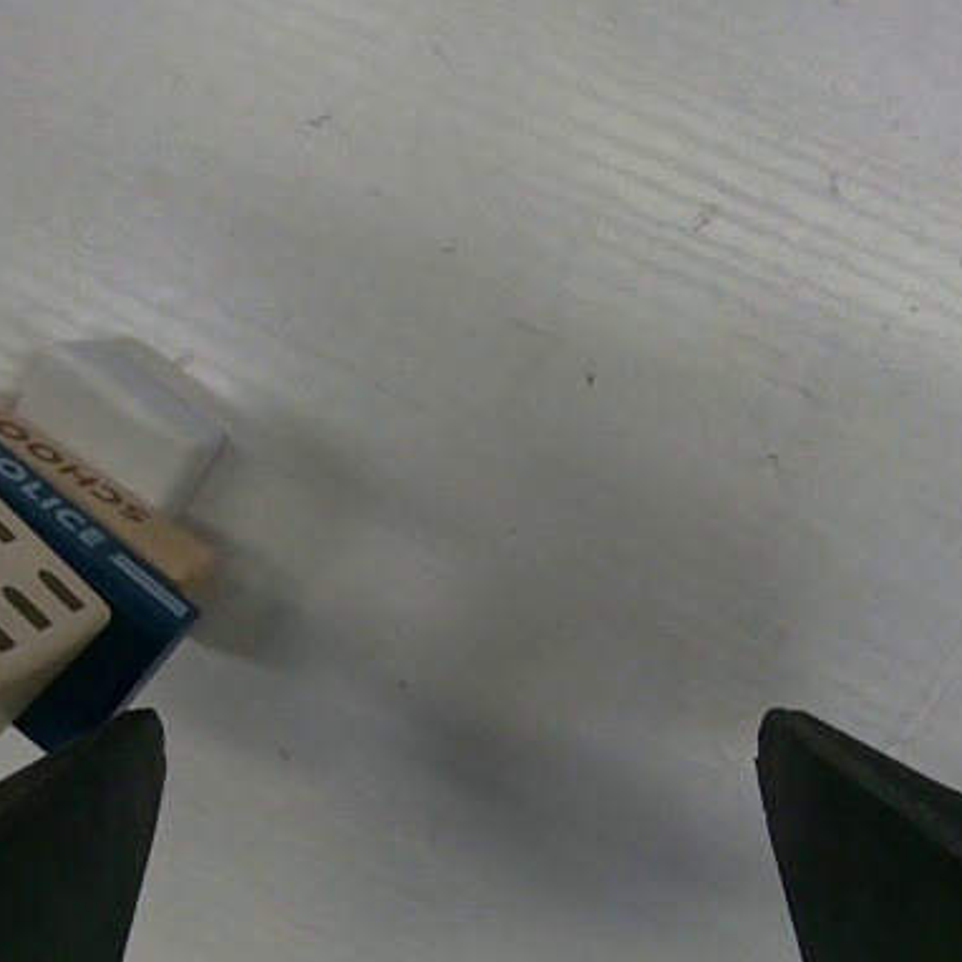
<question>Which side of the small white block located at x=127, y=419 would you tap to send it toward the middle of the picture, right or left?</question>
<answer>left</answer>
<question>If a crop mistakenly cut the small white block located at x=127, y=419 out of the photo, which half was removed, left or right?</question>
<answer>left</answer>
